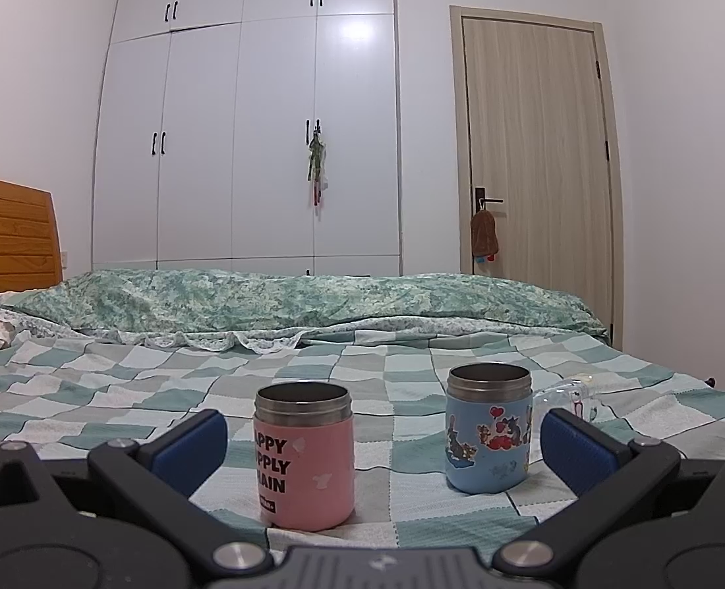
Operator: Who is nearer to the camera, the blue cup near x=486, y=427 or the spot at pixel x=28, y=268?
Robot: the blue cup near x=486, y=427
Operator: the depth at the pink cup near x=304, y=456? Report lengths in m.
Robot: 0.35 metres
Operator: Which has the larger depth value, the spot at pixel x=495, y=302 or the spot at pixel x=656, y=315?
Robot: the spot at pixel x=656, y=315
